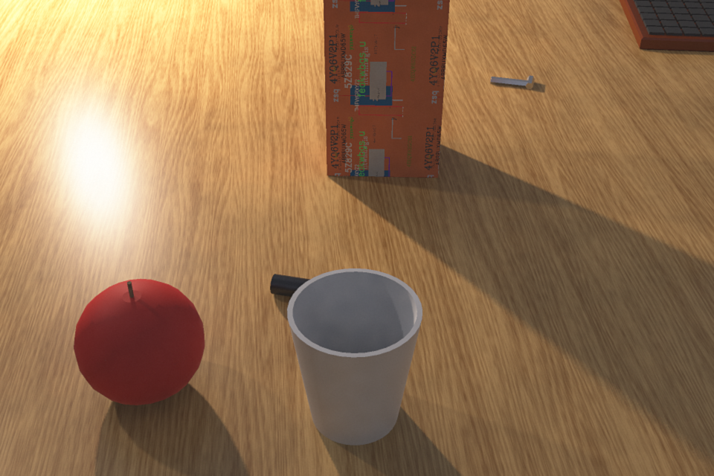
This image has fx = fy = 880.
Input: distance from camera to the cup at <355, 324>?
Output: 530 mm
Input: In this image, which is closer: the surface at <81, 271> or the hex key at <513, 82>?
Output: the surface at <81, 271>
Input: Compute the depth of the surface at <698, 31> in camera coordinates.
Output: 955 mm
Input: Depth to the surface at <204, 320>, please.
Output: 600 mm
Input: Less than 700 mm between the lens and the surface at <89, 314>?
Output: yes
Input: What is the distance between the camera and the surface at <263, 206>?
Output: 711 mm
